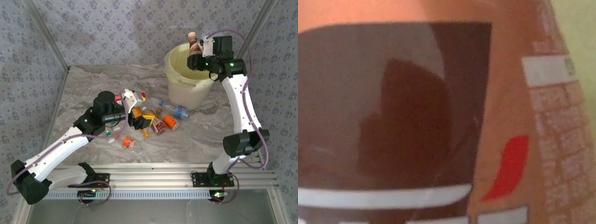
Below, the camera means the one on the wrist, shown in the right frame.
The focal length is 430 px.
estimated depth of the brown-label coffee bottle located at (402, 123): 4.8 centimeters
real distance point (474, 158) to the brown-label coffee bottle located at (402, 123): 0.9 centimeters
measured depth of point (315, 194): 4.9 centimeters
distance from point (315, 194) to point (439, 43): 2.2 centimeters
